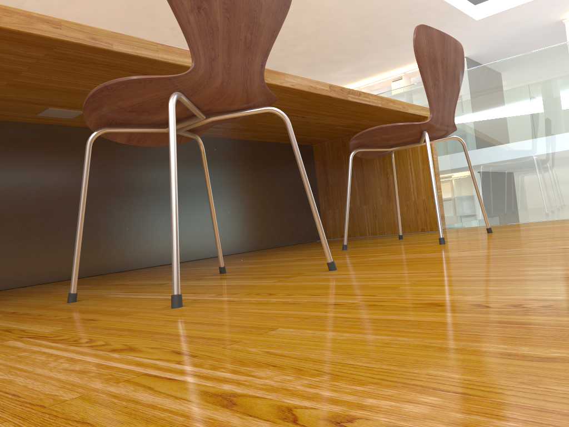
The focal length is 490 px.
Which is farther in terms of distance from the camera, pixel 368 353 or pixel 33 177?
pixel 33 177

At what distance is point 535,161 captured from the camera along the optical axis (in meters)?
2.24

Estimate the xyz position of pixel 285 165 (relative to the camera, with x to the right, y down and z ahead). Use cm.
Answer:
(1, -26, 269)

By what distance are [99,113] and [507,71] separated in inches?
77.6

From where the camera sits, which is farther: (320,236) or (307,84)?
(307,84)

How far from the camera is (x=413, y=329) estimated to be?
45 cm

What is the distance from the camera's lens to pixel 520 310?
0.48 meters

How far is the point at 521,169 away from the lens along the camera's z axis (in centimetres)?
227

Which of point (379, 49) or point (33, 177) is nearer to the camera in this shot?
point (33, 177)

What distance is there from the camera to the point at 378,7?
6565 millimetres

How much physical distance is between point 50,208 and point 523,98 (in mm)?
2051

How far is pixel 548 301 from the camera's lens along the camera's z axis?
51cm

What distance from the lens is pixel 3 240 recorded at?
1606 millimetres

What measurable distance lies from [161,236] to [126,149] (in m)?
0.38

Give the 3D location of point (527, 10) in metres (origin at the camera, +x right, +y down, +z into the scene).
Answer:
(3.42, -2.86, 6.94)

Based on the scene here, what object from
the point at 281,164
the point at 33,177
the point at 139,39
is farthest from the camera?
the point at 281,164

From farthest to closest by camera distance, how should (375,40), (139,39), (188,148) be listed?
(375,40), (188,148), (139,39)

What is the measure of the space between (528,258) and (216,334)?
0.63 m

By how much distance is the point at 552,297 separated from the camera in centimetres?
52

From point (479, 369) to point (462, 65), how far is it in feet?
5.47

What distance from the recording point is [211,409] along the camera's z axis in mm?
301

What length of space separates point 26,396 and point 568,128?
2.35m

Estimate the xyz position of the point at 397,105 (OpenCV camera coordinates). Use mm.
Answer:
(499, -475, 2176)
